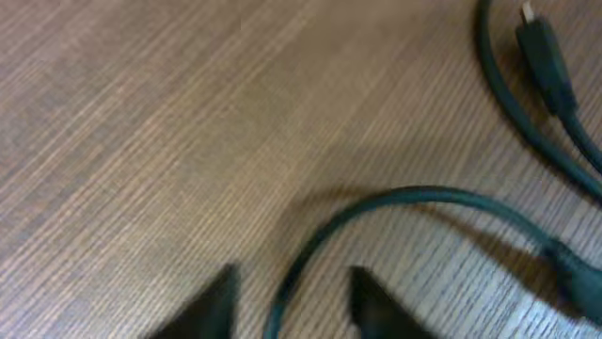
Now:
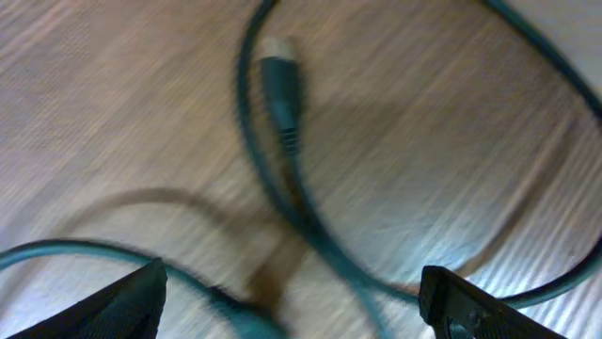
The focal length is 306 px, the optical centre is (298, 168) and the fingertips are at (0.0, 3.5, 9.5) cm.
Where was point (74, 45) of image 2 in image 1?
[323, 40]
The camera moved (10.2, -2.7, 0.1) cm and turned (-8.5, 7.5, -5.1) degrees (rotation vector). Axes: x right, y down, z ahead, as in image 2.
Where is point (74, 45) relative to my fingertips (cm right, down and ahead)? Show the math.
In image 1: (323, 40)
Lens distortion: small
Without the rotation = (323, 40) rotated by (8.5, -7.5, 5.1) degrees = (297, -15)
Disparity in x = 297 - 74 = 223 px
Pixels from centre = 297 - 298 = -1 px
Depth = (focal length · move right - pixels from centre · move ahead) / disparity = (306 · 10.2 - (-1) · 0.1) / 223 = (3121.2 - (-0.1)) / 223 = 3121.3 / 223 = 14.0 cm
Right of the camera ≈ -10.4 cm
Down from the camera ≈ -5.7 cm
From the fingertips = (right, down, depth) - fingertips = (-10.4, -5.7, 14.0) - (0.0, 3.5, 9.5) = (-10.4, -9.2, 4.5) cm
Between the fingers? no
